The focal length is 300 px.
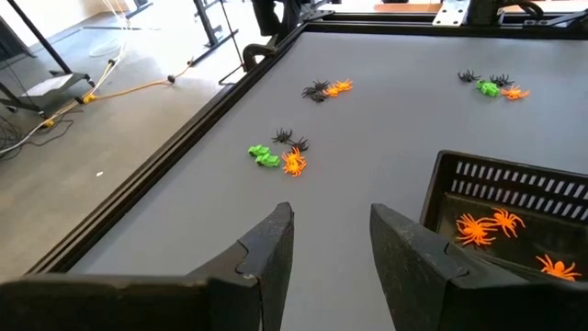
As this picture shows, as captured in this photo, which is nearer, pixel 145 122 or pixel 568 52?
pixel 568 52

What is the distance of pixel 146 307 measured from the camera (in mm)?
36

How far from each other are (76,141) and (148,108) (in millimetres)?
572

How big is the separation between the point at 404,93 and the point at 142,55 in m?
3.49

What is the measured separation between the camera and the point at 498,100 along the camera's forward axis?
423mm

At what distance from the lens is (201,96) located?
2.37 meters

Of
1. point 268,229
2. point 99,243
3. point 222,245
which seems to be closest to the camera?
point 268,229

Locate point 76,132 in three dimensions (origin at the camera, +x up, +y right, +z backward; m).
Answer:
(0.284, -1.750, -2.346)

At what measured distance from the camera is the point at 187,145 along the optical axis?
479 mm

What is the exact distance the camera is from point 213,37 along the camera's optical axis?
2.92 m

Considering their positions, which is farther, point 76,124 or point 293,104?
point 76,124

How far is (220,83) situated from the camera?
2445mm

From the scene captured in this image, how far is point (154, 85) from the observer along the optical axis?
8.770 feet

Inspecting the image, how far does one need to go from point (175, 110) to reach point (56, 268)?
7.028ft

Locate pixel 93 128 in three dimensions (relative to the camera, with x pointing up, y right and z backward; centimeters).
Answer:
(32.2, -162.5, -235.7)

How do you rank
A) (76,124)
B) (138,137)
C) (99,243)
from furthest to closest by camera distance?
(76,124)
(138,137)
(99,243)

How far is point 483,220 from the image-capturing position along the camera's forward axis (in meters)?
0.30

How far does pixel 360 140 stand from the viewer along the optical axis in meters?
0.42

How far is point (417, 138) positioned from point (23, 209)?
2.35m

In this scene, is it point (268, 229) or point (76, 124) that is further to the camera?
point (76, 124)

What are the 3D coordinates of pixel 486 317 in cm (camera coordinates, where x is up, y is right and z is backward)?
(-2.3, 3.0, -4.6)

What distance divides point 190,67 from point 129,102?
0.63m

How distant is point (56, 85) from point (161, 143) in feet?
5.54
